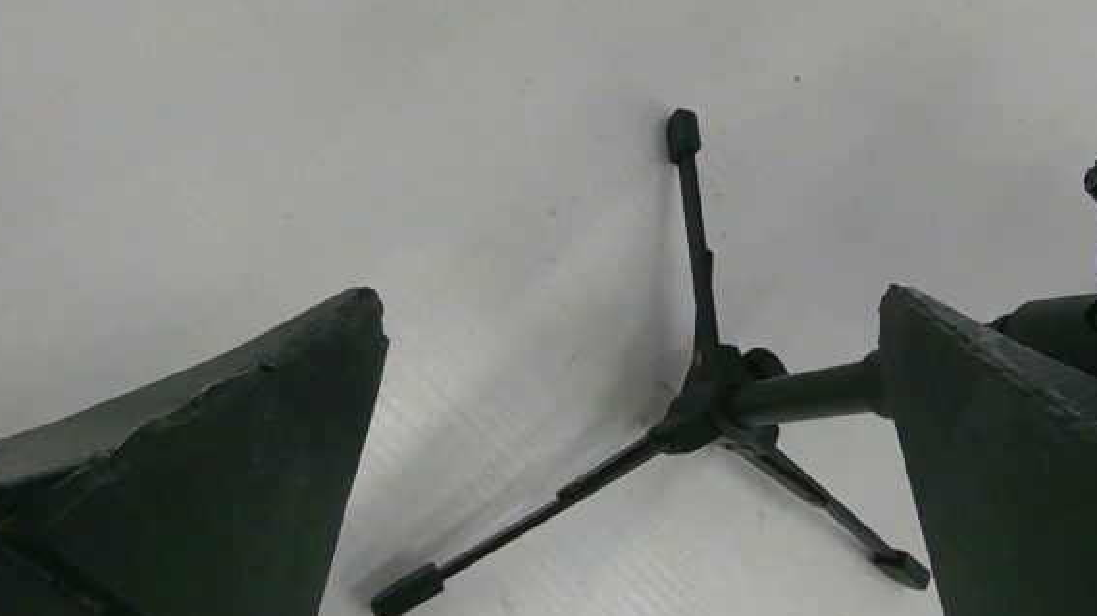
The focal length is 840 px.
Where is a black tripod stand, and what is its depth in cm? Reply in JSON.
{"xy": [714, 416], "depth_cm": 27.8}
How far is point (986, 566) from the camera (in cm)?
10.4
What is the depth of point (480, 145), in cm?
31.4
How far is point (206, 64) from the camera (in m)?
0.28
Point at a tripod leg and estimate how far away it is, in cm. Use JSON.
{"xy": [420, 582], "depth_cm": 25.4}
